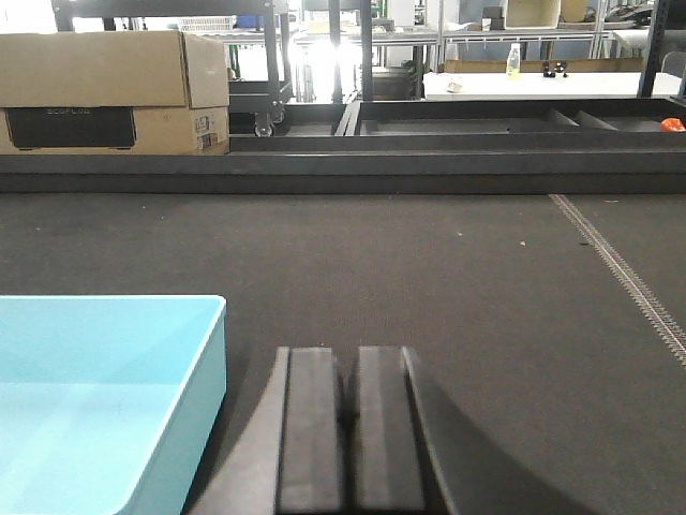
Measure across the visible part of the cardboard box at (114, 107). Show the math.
True span ~ 21.3 cm
Edge pixels: (114, 32), (114, 152)
Span in pixels = 152 - 32 = 120 px
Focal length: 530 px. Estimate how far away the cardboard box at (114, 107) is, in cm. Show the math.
Depth = focal length * true span / span in pixels = 530 * 21.3 / 120 = 94.1 cm
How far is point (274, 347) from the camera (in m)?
0.578
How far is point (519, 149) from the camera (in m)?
1.268
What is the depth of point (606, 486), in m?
0.411
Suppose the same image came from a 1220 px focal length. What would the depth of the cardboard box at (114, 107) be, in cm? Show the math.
Depth = focal length * true span / span in pixels = 1220 * 21.3 / 120 = 216.6 cm
